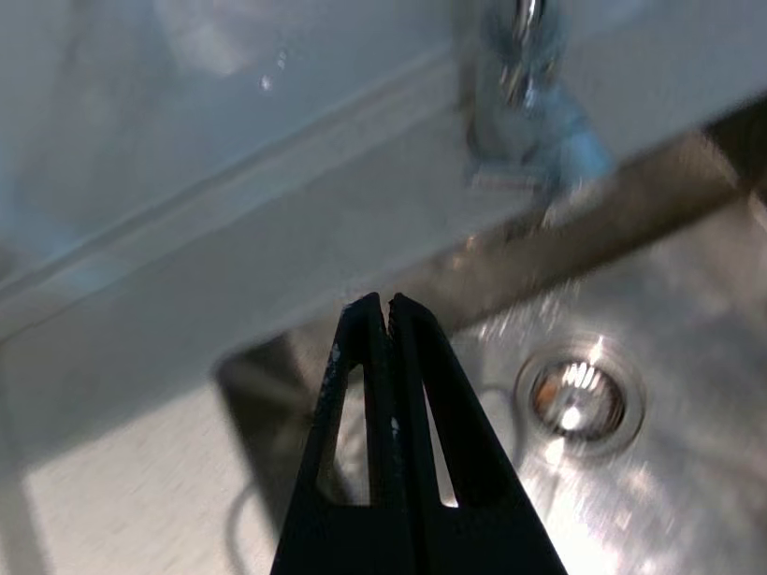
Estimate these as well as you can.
[request] I'm about to grab the drain. How wide is it, in metres? A rough figure will do. Format: JSON
[reply] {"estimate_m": 0.11}
[request] What is the distance between the camera and the drain, in metres? A rough figure will do. Format: JSON
[reply] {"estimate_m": 0.58}
